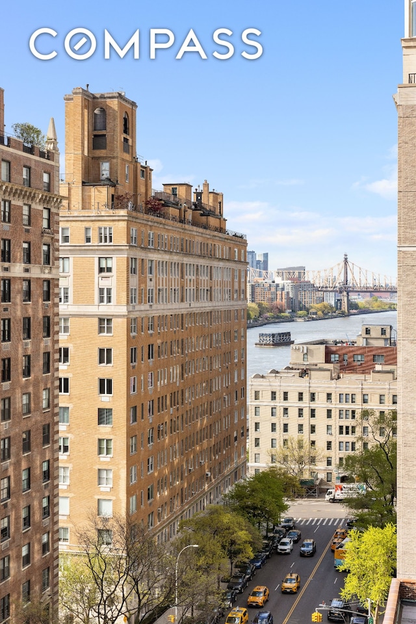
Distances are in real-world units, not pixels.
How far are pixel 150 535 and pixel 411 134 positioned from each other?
4241 centimetres

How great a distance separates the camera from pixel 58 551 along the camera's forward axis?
59.5 meters

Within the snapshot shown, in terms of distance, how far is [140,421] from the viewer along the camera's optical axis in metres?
76.1

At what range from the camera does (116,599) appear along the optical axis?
60781 mm

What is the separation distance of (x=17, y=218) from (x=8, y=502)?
18184mm

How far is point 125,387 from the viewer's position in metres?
72.4

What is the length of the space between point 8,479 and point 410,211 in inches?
1160

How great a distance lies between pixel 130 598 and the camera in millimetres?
68688

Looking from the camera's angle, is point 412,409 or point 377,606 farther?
point 377,606

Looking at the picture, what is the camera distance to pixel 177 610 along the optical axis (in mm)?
68875

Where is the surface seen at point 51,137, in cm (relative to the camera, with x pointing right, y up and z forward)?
(-1102, 1231, 5969)

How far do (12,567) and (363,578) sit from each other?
28.5 m

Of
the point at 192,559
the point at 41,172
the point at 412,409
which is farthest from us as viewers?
the point at 192,559

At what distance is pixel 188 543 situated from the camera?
2987 inches

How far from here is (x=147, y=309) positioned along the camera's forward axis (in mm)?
78688

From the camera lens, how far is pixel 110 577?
60125 mm

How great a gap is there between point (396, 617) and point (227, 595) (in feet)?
158

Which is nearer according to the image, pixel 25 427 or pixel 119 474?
pixel 25 427

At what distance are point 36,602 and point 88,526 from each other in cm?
1945

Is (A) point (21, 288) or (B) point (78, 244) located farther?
(B) point (78, 244)

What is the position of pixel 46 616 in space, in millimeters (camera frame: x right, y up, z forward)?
(-10155, -19145, 53219)

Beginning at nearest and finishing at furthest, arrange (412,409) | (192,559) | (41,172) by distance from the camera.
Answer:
(412,409) → (41,172) → (192,559)

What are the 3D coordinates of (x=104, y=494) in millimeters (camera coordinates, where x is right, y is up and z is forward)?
(-8895, -15698, 72625)
